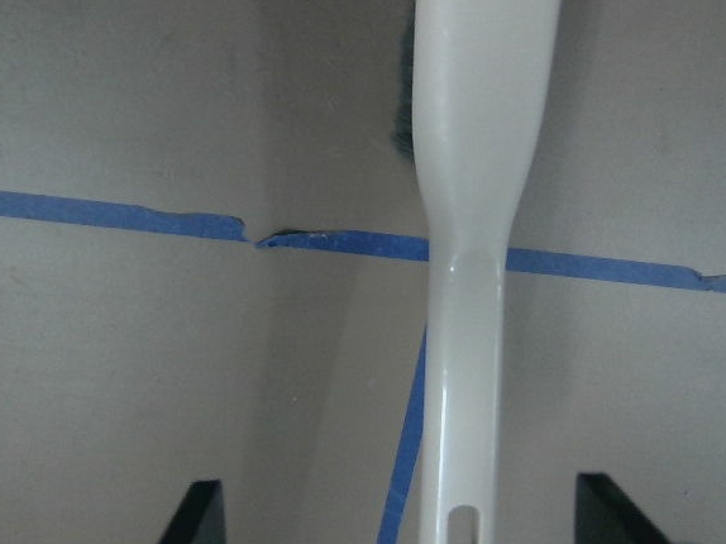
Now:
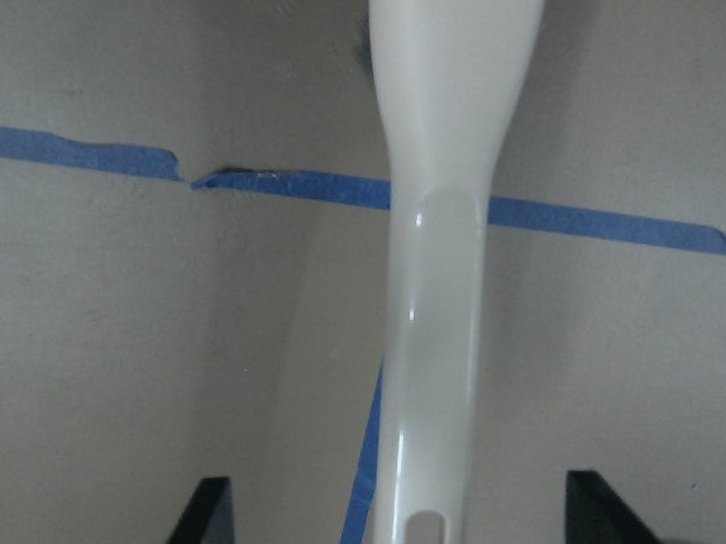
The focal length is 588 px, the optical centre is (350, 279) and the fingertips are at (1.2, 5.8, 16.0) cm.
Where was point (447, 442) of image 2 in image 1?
[478, 449]
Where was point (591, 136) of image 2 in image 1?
[582, 196]
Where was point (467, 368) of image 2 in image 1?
[492, 391]
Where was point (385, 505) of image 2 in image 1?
[429, 500]
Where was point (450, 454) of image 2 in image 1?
[481, 459]
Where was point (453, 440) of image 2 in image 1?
[483, 448]
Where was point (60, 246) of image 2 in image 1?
[143, 297]
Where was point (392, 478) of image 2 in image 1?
[437, 478]
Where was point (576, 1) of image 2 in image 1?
[566, 94]
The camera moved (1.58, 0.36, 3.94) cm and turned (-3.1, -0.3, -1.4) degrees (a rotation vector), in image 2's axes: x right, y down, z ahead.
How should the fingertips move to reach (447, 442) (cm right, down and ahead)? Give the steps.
Match in image 1: (478, 449)
Lens distortion: small
Without the rotation = (478, 449) rotated by (3.1, 0.3, 1.4) degrees = (476, 418)
Shift in x = 476 − 447 = 29 px
Pixels from centre = 476 − 350 = 126 px
Depth = (focal length × move right − pixels from centre × move ahead) / shift = (588 × 1.58 − 126 × 3.94) / 29 = (929.04 − 496.44) / 29 = 432.6 / 29 = 14.9 cm
Right of the camera = (x − centre x) × depth / focal length = (447 − 350) × 14.9 / 588 = 2.5 cm
Down from the camera = (y − centre y) × depth / focal length = (442 − 279) × 14.9 / 588 = 4.1 cm
Offset = (right, down, depth) − fingertips = (2.5, 4.1, 14.9) − (1.2, 5.8, 16.0) = (1.3, -1.7, -1.1) cm
Between the fingers? maybe
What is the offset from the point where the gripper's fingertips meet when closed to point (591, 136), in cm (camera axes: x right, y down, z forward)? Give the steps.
Match in image 1: (582, 196)
Lens distortion: small
Without the rotation = (582, 196) rotated by (3.1, 0.3, 1.4) degrees = (590, 169)
Shift in y = 169 − 136 = 33 px
Pixels from centre = 169 − 279 = -110 px
Depth = (focal length × move down − pixels from centre × move ahead) / shift = (588 × 0.36 − (-110) × 3.94) / 33 = (211.68 − (-433.4)) / 33 = 645.08 / 33 = 19.5 cm
Right of the camera = (x − centre x) × depth / focal length = (591 − 350) × 19.5 / 588 = 8.0 cm
Down from the camera = (y − centre y) × depth / focal length = (136 − 279) × 19.5 / 588 = -4.7 cm
Offset = (right, down, depth) − fingertips = (8.0, -4.7, 19.5) − (1.2, 5.8, 16.0) = (6.8, -10.5, 3.5) cm
Between the fingers? no
